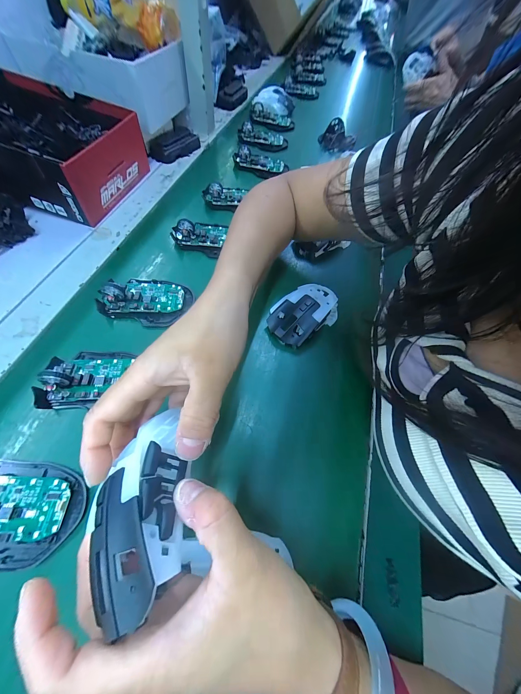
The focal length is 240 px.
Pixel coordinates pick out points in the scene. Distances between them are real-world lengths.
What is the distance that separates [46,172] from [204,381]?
40.6 cm

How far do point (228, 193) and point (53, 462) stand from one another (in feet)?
1.49

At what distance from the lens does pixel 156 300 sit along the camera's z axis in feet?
1.04

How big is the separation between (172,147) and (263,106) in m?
0.28

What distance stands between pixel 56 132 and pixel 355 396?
0.61 m

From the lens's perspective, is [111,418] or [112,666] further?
[111,418]

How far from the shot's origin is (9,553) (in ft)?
0.64

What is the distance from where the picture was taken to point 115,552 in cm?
11.2

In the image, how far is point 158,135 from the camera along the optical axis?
1.607 ft

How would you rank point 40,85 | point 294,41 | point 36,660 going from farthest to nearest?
point 294,41 → point 40,85 → point 36,660

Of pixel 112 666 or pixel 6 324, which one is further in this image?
pixel 6 324

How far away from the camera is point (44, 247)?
364mm

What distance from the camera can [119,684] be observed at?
0.10 m

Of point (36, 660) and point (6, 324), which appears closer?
point (36, 660)

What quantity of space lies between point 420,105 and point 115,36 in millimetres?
703

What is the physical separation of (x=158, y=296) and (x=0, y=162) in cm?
29.0

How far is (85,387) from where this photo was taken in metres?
0.26

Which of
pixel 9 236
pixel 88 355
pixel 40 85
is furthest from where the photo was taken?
pixel 40 85

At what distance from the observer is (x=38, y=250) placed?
0.36 m

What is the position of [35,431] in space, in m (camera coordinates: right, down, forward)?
(-0.227, 0.085, 0.242)

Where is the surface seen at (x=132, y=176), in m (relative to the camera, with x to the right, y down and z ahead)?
(-0.228, -0.305, 0.427)

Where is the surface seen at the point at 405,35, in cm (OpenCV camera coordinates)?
(46.8, -100.3, 77.0)

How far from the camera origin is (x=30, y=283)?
33.1 centimetres
